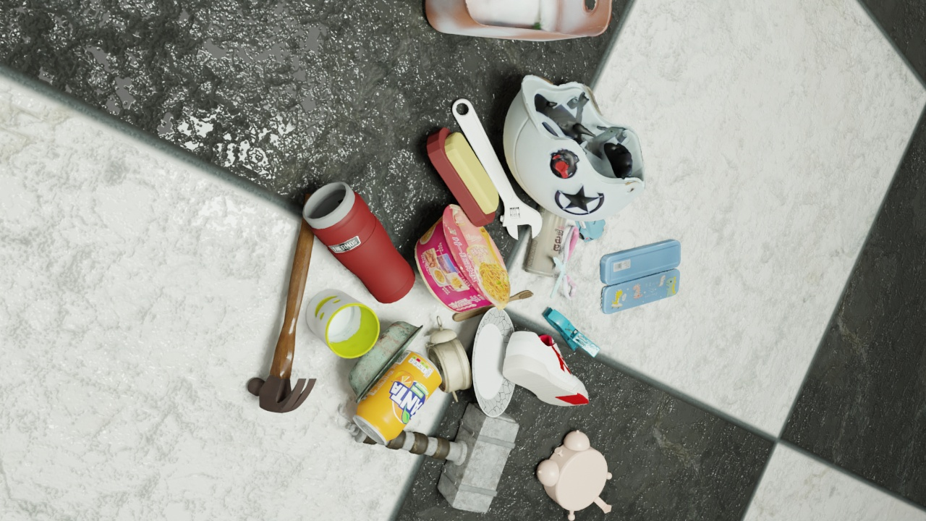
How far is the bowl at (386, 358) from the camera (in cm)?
103.9
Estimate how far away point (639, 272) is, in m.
1.34
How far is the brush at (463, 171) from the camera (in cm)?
107.0
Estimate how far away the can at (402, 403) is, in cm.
106.2
